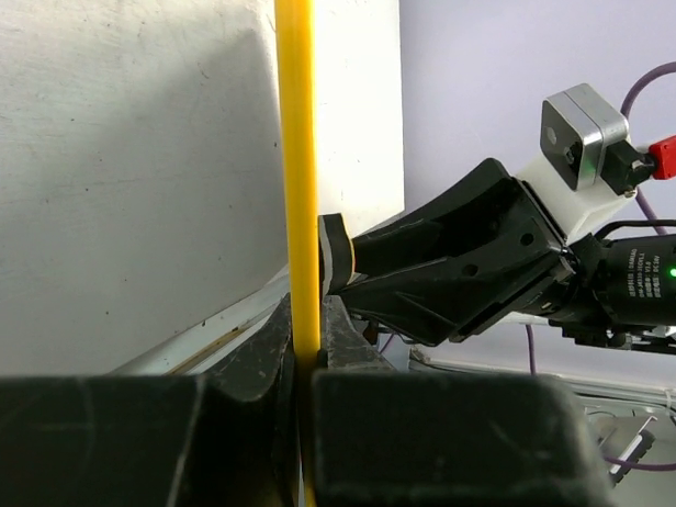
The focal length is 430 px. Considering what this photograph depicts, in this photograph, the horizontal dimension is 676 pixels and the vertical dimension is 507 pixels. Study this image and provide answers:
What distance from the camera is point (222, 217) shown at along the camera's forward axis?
0.977 feet

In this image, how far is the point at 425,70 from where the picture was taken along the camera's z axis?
778mm

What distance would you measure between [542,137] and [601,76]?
57.8 cm

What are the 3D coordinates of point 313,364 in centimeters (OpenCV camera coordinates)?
(-0.5, 2.4, 9.4)

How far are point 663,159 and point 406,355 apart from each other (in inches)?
27.56

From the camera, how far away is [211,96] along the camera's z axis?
0.280m

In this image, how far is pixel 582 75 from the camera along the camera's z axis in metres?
0.702

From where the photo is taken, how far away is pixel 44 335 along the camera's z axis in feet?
0.603

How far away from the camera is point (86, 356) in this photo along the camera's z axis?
0.203 meters

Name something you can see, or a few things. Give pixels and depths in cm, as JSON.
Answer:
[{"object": "eraser", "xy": [333, 248], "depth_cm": 23.8}]

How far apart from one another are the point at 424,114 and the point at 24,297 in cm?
73.9

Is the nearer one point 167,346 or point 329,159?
point 167,346

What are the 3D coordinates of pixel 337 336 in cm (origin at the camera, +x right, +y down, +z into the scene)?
(0.0, 2.0, 10.3)

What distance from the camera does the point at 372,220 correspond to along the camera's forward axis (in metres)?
0.630

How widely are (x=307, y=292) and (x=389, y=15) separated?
2.293 feet

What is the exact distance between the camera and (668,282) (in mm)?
244

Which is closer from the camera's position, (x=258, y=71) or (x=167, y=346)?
(x=167, y=346)

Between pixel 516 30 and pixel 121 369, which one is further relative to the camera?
pixel 516 30
